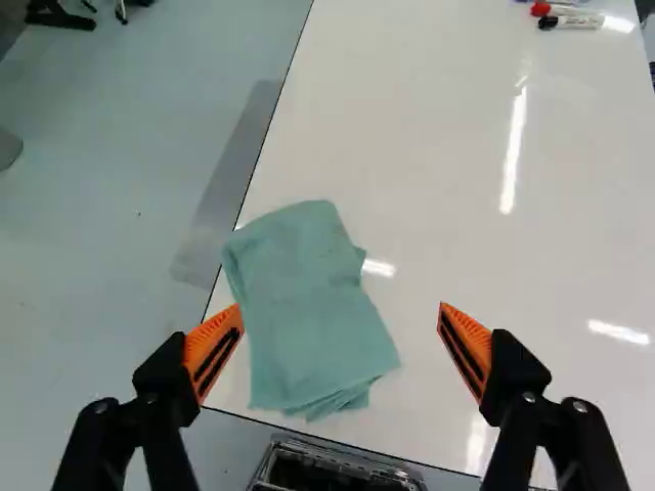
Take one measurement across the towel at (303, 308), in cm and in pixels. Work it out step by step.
True size ≈ 23.2 cm
Opposite edges: (277, 210), (332, 412)
Apparent size = √((332 − 277)² + (412 − 210)²) = 209 px
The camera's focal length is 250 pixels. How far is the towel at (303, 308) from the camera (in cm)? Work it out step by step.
Distance = focal length × true size / apparent size = 250 × 23.2 / 209 = 27.8 cm
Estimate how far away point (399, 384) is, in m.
0.28
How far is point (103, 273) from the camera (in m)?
1.06
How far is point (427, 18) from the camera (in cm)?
41.4
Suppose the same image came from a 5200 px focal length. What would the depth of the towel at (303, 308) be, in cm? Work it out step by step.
Distance = focal length × true size / apparent size = 5200 × 23.2 / 209 = 577.2 cm
